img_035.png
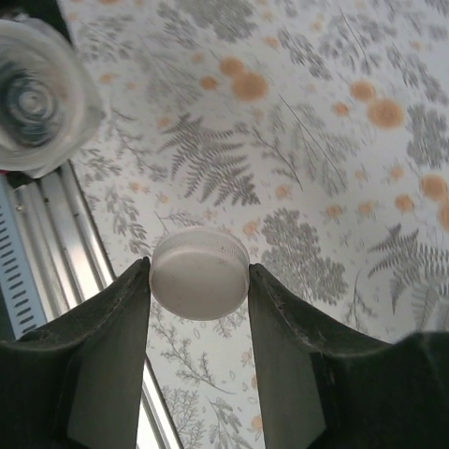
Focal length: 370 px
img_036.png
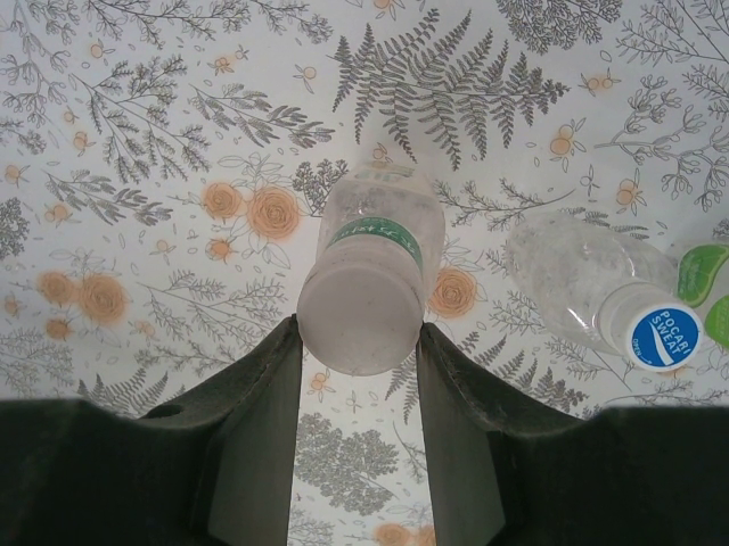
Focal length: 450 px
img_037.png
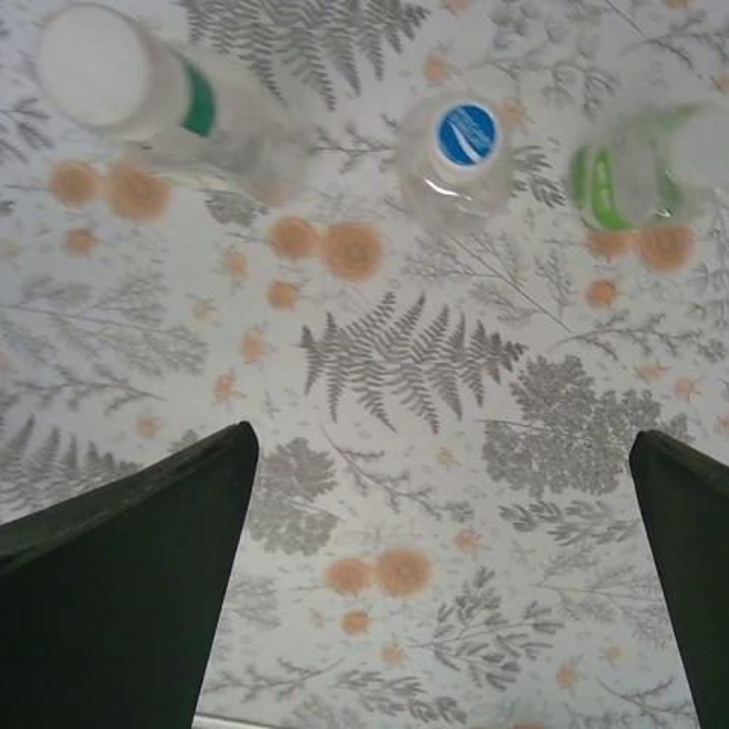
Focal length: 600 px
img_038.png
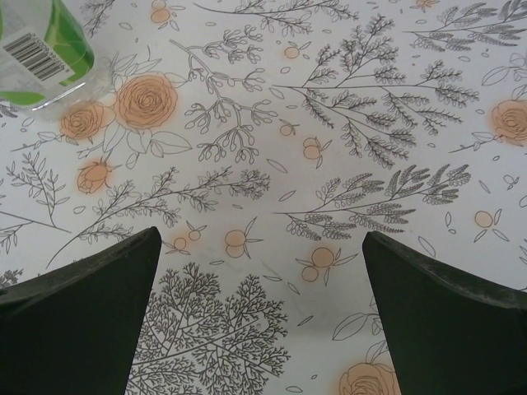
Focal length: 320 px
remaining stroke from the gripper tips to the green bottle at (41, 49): 7.1 cm
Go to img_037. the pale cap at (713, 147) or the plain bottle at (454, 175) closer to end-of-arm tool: the plain bottle
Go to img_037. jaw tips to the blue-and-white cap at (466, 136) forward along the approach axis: 14.8 cm
